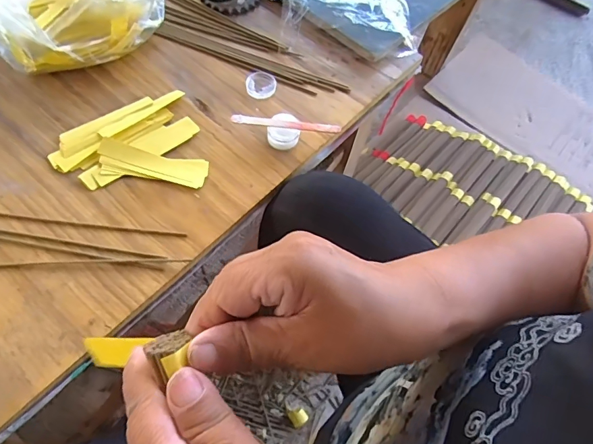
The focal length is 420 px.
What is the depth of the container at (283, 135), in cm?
48.0
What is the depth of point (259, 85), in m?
0.53
